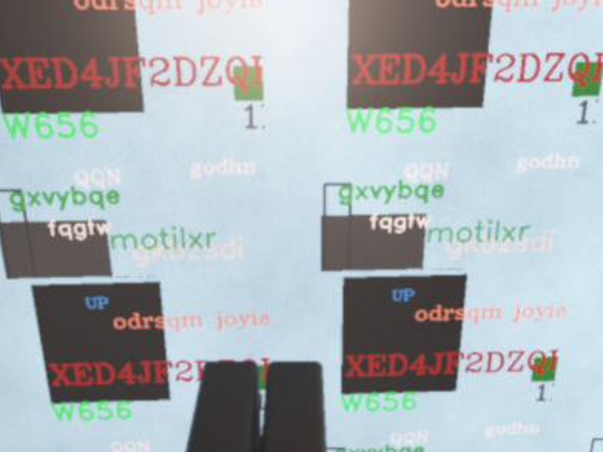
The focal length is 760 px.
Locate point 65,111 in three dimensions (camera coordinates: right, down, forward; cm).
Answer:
(-6.2, -3.0, 20.2)

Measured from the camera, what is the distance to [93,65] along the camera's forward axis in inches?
7.81

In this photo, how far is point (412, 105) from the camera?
0.676 feet

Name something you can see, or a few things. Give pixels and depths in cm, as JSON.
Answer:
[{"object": "box", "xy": [255, 178], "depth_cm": 21.1}]

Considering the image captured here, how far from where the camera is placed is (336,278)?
0.223 meters

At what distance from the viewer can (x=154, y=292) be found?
222 millimetres

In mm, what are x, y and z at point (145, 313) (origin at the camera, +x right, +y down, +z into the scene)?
(-46, 26, 225)

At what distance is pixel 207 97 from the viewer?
0.203 meters

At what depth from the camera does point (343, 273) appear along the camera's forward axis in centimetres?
22.3

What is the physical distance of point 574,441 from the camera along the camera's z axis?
0.249 m

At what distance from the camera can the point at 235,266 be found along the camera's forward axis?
0.723ft
